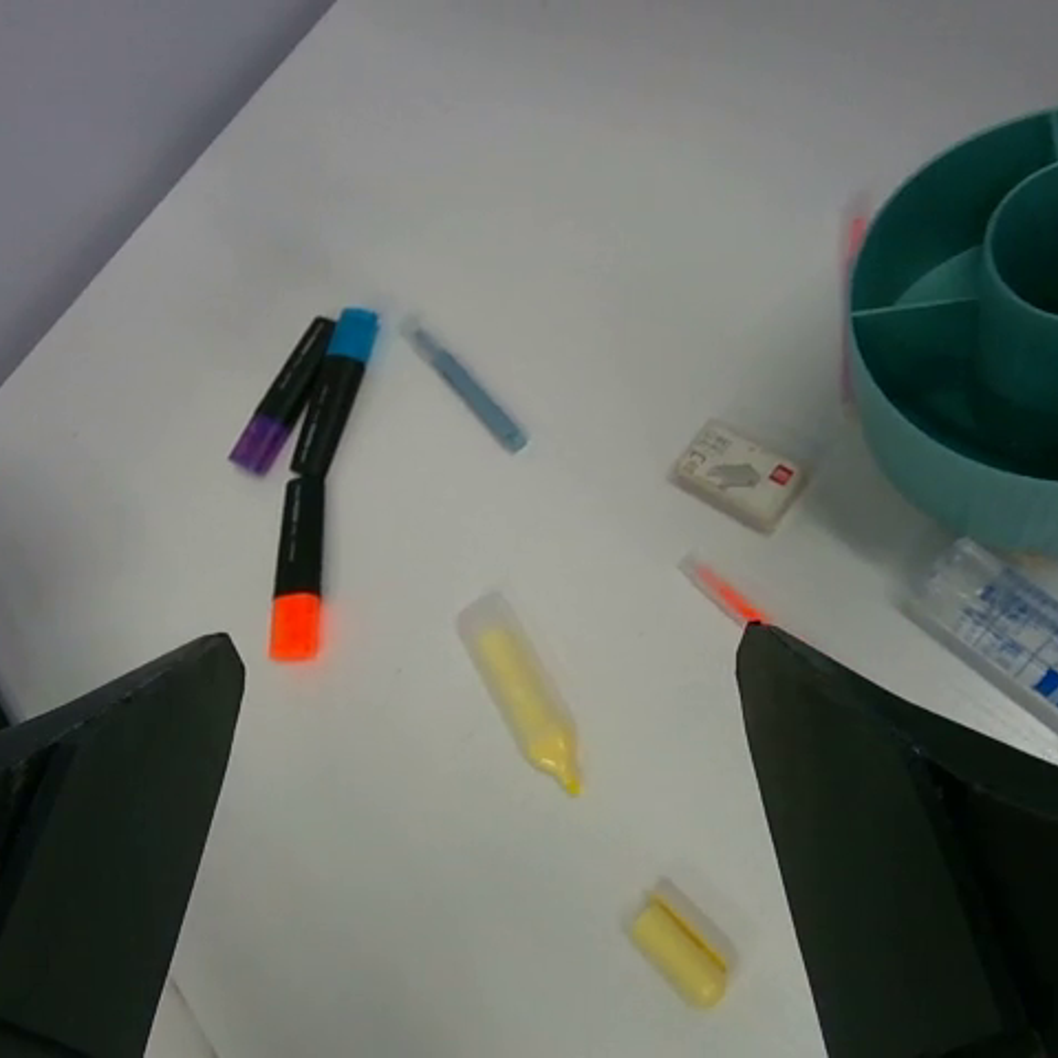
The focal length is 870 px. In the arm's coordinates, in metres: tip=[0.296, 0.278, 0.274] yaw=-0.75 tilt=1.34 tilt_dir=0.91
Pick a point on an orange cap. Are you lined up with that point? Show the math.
Orange cap: pixel (296, 616)
Going straight down, the gripper lands at: (731, 824)
Gap right in the image ≈ -0.210 m
Gap up in the image ≈ 0.114 m
Image right, in the arm's axes = (cos(yaw), sin(yaw)) = (cos(-0.75), sin(-0.75)) = (0.732, -0.682)
Image up, in the arm's axes = (-sin(yaw), cos(yaw)) = (0.682, 0.732)
Move = gap right × image right + gap up × image up = -0.210 × (0.732, -0.682) + 0.114 × (0.682, 0.732) = (-0.076, 0.227) m
Goal = tip + move = (0.296, 0.278) + (-0.076, 0.227) = (0.220, 0.505) m
Distance to move = √((-0.076)² + 0.227²) = 0.239 m
Lined up (within 0.02 m)? 0.239 ≥ 0.02, so no
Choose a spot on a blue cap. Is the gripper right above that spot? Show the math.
Blue cap: pixel (360, 325)
Going straight down, the gripper lands at: (731, 824)
Gap right in the image ≈ -0.180 m
Gap up in the image ≈ 0.290 m
Image right, in the arm's axes = (cos(yaw), sin(yaw)) = (cos(-0.75), sin(-0.75)) = (0.732, -0.682)
Image up, in the arm's axes = (-sin(yaw), cos(yaw)) = (0.682, 0.732)
Move = gap right × image right + gap up × image up = -0.180 × (0.732, -0.682) + 0.290 × (0.682, 0.732) = (0.066, 0.335) m
Goal = tip + move = (0.296, 0.278) + (0.066, 0.335) = (0.362, 0.613) m
Distance to move = √(0.066² + 0.335²) = 0.341 m
Lined up (within 0.02 m)? 0.341 ≥ 0.02, so no
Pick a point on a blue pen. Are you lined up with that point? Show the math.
Blue pen: pixel (448, 364)
Going straight down, the gripper lands at: (731, 824)
Gap right in the image ≈ -0.126 m
Gap up in the image ≈ 0.253 m
Image right, in the arm's axes = (cos(yaw), sin(yaw)) = (cos(-0.75), sin(-0.75)) = (0.732, -0.682)
Image up, in the arm's axes = (-sin(yaw), cos(yaw)) = (0.682, 0.732)
Move = gap right × image right + gap up × image up = -0.126 × (0.732, -0.682) + 0.253 × (0.682, 0.732) = (0.080, 0.271) m
Goal = tip + move = (0.296, 0.278) + (0.080, 0.271) = (0.376, 0.549) m
Distance to move = √(0.080² + 0.271²) = 0.283 m
Lined up (within 0.02 m)? 0.283 ≥ 0.02, so no
